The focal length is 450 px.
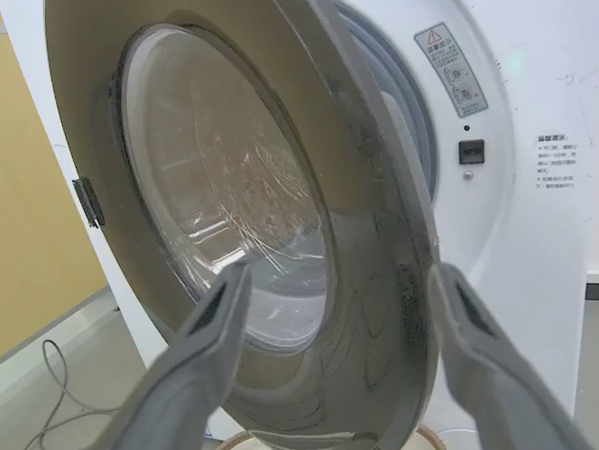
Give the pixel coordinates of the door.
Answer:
(380, 290)

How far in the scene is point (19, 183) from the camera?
42.64 inches

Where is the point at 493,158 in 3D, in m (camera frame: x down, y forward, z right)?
(-0.059, 0.385, 0.173)

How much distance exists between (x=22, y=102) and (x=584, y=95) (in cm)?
117.0

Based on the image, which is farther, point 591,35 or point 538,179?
point 538,179

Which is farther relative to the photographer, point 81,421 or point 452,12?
point 81,421

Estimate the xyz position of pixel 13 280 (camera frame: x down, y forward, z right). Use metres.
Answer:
(0.131, 1.069, -0.673)

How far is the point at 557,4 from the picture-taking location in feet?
1.017

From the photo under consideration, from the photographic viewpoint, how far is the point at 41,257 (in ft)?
3.703

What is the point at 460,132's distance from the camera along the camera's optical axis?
0.389 m

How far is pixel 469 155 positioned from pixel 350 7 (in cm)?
16.6

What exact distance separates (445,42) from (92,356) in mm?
1093

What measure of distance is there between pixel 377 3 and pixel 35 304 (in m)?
1.093

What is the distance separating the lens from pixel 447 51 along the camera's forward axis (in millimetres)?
368

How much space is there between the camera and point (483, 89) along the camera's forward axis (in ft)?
1.208

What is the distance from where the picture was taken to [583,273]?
0.377m

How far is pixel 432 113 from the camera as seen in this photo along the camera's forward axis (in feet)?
1.290

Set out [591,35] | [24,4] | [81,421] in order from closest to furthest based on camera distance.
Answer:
[591,35] < [24,4] < [81,421]
